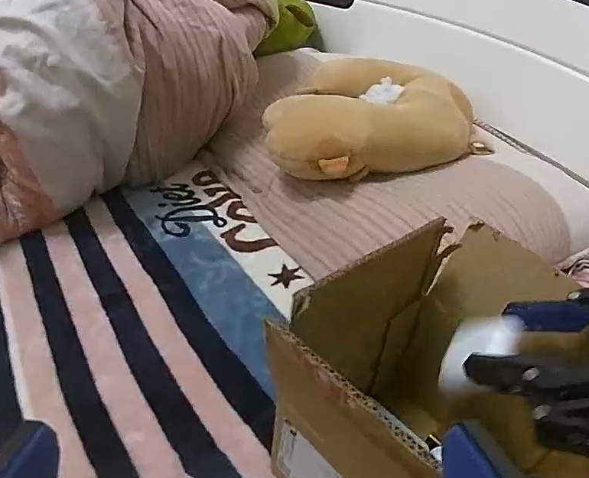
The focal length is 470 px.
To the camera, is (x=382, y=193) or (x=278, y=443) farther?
(x=382, y=193)

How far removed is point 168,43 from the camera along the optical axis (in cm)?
53.2

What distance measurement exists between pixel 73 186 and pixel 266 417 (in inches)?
14.90

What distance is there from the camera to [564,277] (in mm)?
281

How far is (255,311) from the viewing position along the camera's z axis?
472 millimetres

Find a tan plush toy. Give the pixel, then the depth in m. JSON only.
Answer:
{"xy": [367, 127], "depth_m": 0.538}

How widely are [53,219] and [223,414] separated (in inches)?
14.46

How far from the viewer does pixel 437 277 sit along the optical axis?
0.33 meters

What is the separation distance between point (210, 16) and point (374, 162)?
29.0 cm

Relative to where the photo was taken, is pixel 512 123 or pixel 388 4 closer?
pixel 512 123

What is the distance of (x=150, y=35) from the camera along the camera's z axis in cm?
52.4

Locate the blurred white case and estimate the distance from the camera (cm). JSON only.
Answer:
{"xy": [471, 344], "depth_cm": 23.9}

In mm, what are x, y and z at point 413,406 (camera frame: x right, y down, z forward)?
(103, 139, 372)

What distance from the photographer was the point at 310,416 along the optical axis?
226 millimetres

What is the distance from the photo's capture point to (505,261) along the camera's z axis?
307 mm

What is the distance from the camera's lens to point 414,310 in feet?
1.09

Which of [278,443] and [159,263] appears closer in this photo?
[278,443]

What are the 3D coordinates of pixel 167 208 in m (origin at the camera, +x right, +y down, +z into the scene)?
(-0.175, -0.044, 0.631)

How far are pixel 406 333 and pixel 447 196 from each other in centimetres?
21.6

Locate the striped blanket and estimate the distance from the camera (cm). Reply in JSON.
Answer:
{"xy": [100, 460], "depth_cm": 30.9}
